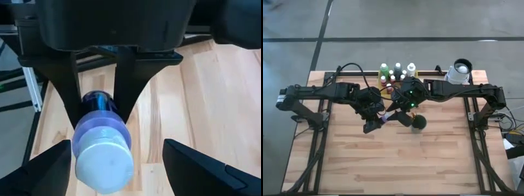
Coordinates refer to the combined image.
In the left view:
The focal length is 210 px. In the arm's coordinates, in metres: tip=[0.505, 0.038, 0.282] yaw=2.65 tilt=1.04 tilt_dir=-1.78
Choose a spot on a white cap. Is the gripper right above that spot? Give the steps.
White cap: at (103, 169)
Spot straight below the gripper: (122, 149)
Error right in the image ≈ -0.005 m
Error up in the image ≈ -0.013 m
Image right, in the arm's axes = (cos(yaw), sin(yaw)) = (cos(2.65), sin(2.65)) = (-0.882, 0.472)
Image up, in the arm's axes = (-sin(yaw), cos(yaw)) = (-0.472, -0.882)
Move = error right · image right + error up · image up = -0.005 · (-0.882, 0.472) + (-0.013) · (-0.472, -0.882) = (0.011, 0.009) m
Goal = tip + move = (0.505, 0.038) + (0.011, 0.009) = (0.516, 0.047) m
Length of the move = √(0.011² + 0.009²) = 0.014 m
Lined up (within 0.02 m)? 0.014 < 0.02, so yes
